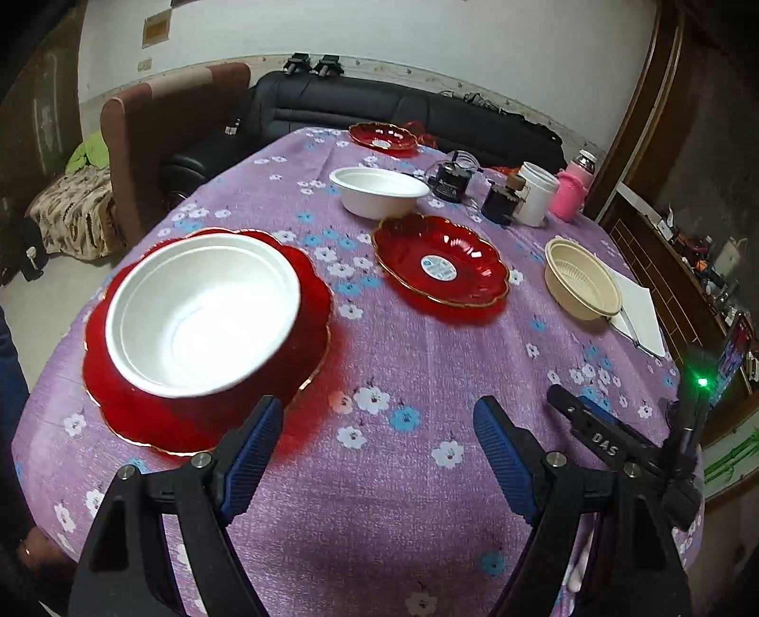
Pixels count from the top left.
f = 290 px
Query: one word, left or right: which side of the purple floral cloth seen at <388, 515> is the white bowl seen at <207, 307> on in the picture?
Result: Left
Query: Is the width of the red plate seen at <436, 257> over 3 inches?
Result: Yes
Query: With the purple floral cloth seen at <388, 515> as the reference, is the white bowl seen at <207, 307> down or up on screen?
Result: Up
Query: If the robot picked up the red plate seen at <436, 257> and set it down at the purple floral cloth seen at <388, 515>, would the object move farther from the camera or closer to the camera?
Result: Closer
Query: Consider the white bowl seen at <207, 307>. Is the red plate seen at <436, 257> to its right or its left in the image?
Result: Right
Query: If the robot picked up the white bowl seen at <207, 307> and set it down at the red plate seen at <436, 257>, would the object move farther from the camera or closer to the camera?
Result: Farther
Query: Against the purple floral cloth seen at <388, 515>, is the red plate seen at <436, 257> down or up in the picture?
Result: Up
